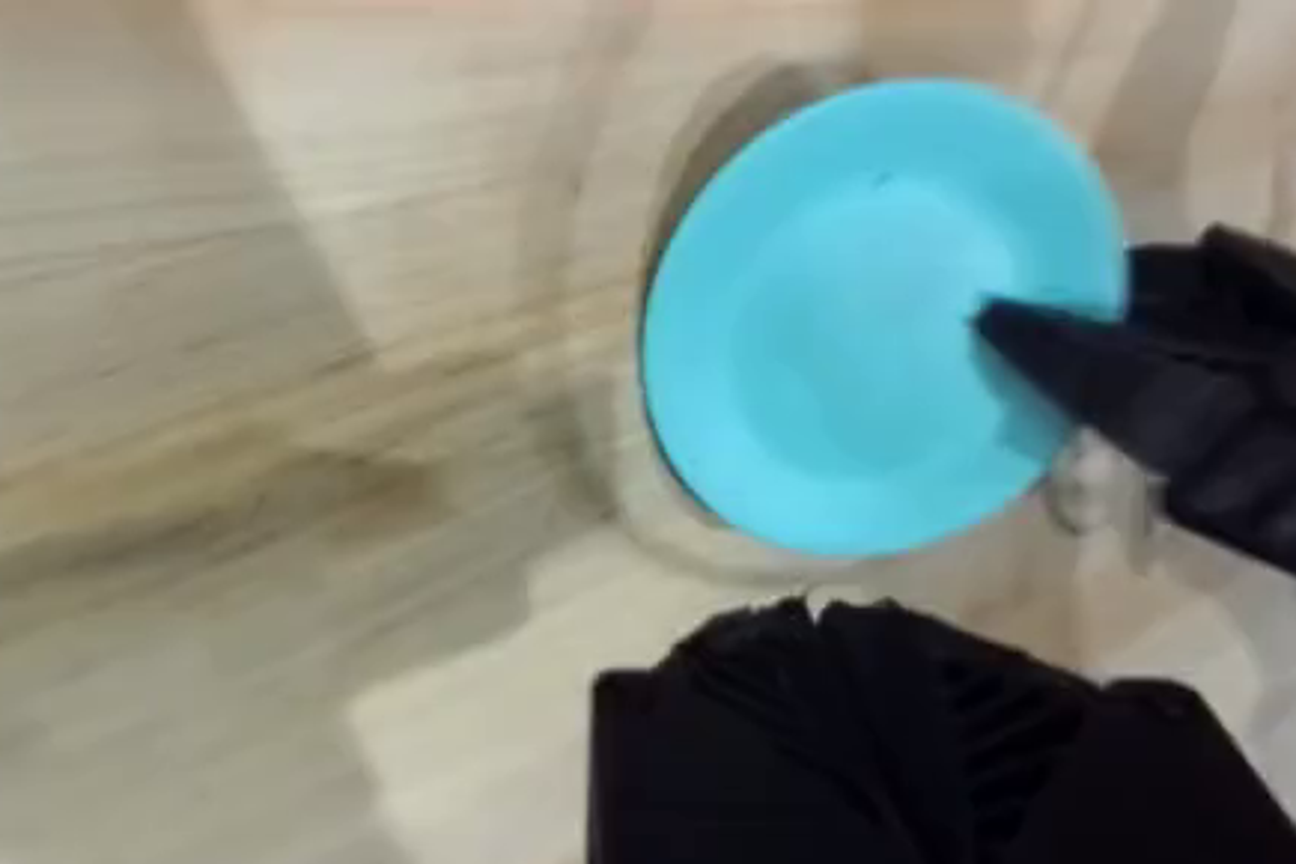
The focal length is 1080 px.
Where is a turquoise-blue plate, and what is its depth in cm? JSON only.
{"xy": [856, 433], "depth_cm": 28.4}
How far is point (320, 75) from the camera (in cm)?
19.5
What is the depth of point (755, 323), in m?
0.26
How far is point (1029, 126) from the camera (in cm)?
23.7
